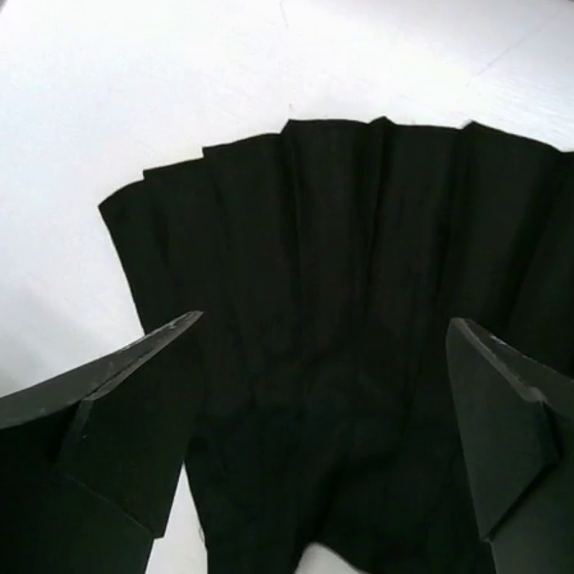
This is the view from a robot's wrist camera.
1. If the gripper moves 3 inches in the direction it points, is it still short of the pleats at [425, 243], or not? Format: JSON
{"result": true}
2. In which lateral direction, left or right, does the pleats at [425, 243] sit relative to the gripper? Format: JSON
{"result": "right"}
